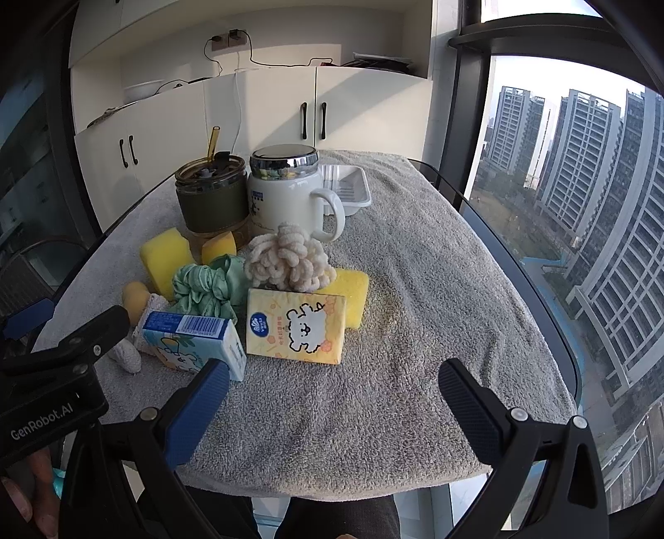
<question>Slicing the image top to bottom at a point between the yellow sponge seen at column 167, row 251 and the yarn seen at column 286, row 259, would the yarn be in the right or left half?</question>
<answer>right</answer>
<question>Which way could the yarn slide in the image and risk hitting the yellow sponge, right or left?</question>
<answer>left</answer>
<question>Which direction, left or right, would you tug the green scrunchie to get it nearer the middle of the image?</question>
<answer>right</answer>
